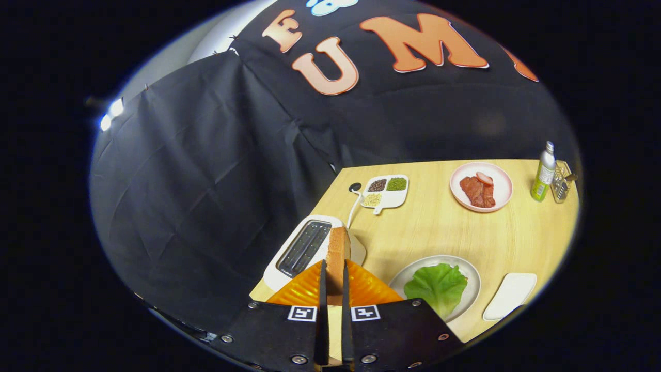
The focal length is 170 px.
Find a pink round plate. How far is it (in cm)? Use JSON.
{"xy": [469, 171], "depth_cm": 41.9}
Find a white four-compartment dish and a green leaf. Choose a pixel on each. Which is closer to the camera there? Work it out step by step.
White four-compartment dish: at (393, 198), depth ~ 51.0 cm
Green leaf: at (439, 283), depth ~ 24.0 cm
Compare the depths: 24.0 < 51.0
Closer: green leaf
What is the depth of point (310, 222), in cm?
39.0
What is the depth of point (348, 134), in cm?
88.4
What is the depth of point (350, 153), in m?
1.014
